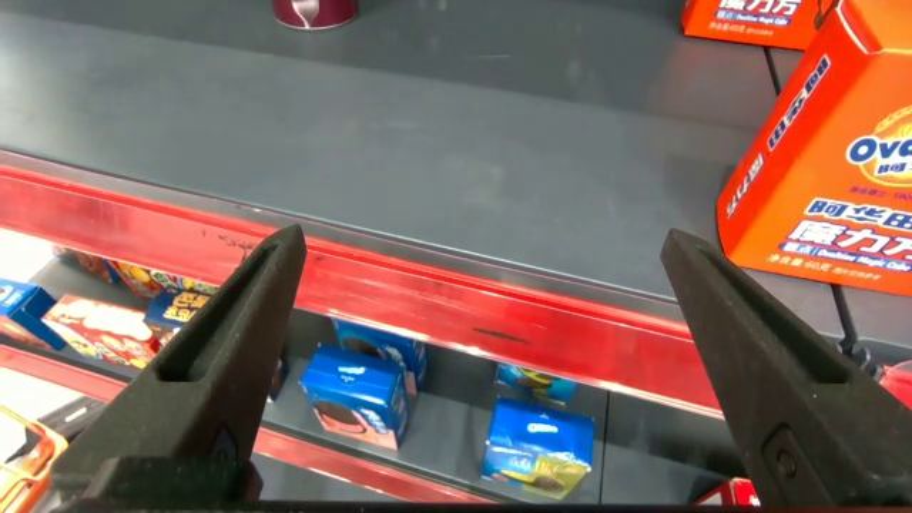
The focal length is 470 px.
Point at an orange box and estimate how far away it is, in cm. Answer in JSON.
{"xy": [815, 200], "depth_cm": 15.3}
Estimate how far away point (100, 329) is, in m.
0.47
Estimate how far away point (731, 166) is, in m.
0.22
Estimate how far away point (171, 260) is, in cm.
21.4
